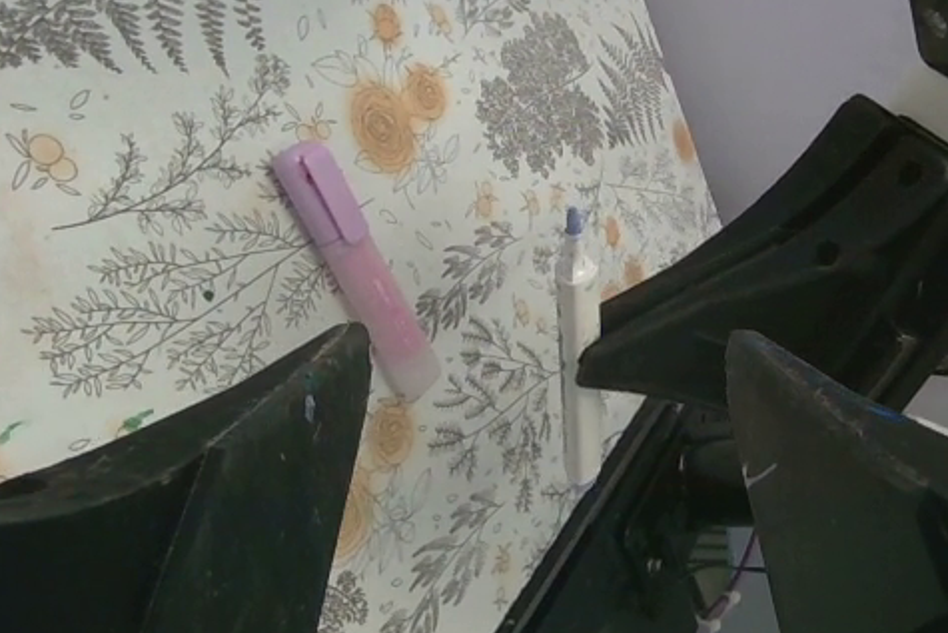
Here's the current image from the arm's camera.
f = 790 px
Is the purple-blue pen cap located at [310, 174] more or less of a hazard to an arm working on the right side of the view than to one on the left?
less
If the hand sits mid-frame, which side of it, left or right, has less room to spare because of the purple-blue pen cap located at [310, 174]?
left
